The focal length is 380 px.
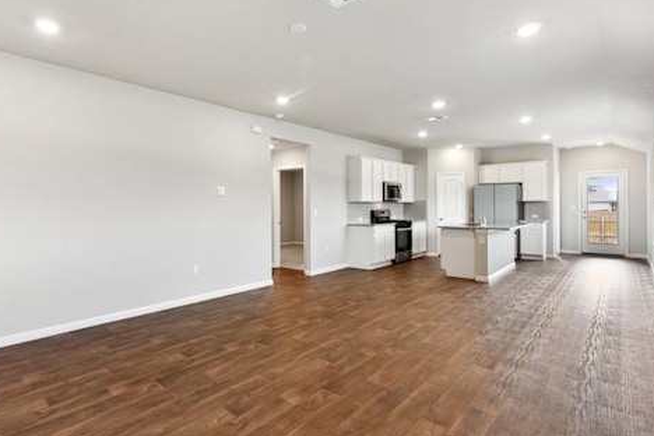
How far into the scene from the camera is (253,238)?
5.78m

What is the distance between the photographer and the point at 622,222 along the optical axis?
9785 mm

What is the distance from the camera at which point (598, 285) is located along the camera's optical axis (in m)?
6.46

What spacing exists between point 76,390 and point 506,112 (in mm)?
6264

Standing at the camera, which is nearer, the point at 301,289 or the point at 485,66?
the point at 485,66

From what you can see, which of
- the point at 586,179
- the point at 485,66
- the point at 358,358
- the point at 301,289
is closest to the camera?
the point at 358,358

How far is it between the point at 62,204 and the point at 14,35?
1578mm

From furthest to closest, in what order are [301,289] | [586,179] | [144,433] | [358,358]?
[586,179], [301,289], [358,358], [144,433]

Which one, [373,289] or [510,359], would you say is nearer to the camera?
[510,359]

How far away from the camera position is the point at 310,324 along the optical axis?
13.5 ft

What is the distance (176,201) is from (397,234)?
513cm

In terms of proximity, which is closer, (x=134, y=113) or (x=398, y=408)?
(x=398, y=408)

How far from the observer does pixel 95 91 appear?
386 centimetres

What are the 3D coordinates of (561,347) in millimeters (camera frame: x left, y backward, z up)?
(-2090, -3687, -1156)

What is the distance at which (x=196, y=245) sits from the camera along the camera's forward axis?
16.2 ft

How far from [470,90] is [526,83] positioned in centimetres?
58

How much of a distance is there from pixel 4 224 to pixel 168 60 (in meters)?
2.15

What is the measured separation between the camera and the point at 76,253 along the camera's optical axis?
12.3 feet

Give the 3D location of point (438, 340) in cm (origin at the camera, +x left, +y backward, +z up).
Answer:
(-103, -376, -115)

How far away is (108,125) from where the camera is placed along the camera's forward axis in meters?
3.97

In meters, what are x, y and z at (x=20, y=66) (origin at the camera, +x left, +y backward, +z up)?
(2.92, -3.30, 1.44)

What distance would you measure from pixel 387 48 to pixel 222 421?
10.5 ft

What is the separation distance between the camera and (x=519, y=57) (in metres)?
3.68
